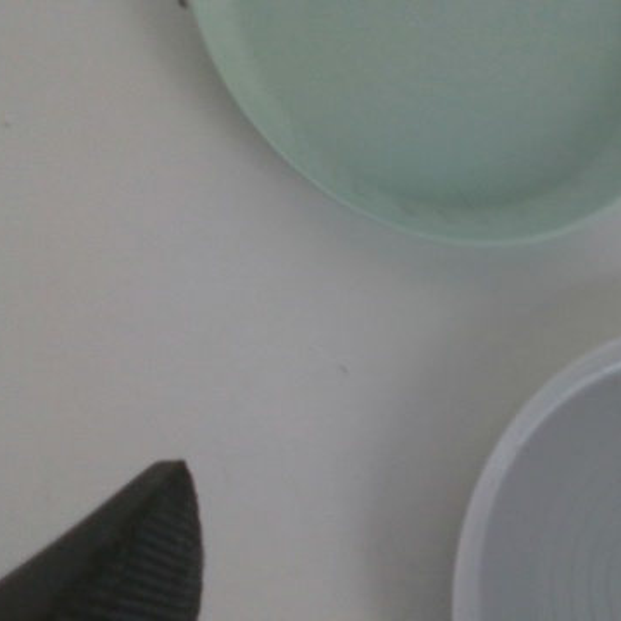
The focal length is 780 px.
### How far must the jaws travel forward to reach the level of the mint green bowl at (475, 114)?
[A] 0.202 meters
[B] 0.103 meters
[A]

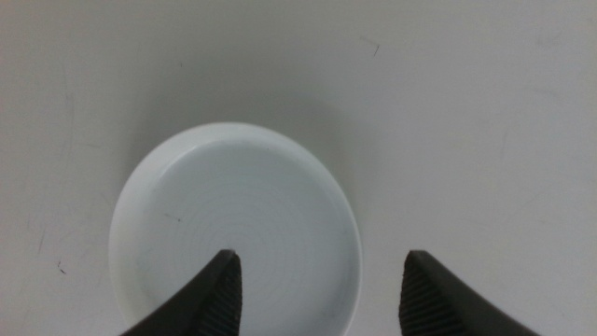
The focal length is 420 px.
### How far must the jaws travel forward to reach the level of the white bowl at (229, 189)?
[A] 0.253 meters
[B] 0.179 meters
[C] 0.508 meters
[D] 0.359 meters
[B]

